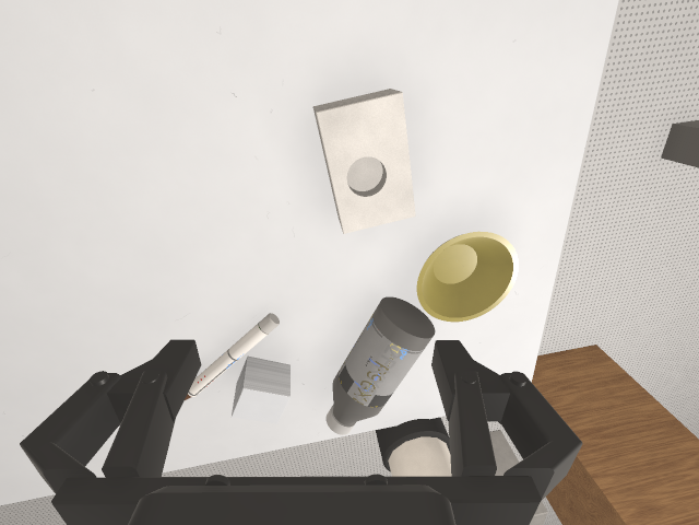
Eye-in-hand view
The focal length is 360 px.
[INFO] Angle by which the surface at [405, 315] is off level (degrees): 90
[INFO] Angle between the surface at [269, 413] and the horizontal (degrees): 0
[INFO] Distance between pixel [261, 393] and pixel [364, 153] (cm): 23
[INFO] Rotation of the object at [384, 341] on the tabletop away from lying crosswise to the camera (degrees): 64
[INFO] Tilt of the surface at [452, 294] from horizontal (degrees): 51
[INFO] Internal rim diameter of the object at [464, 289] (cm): 8
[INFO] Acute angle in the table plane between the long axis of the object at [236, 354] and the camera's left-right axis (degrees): 42
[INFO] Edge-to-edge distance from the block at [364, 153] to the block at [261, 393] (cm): 17
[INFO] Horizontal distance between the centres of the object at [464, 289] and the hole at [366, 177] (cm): 13
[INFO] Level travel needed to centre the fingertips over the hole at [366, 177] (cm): 5
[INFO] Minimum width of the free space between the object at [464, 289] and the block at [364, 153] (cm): 4
